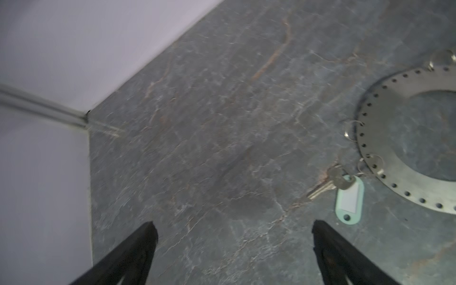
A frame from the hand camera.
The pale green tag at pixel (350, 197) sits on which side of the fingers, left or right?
right
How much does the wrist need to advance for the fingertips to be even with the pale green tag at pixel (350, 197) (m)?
0.068
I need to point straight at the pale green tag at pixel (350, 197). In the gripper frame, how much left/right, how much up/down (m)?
right 0.133, then down 0.044
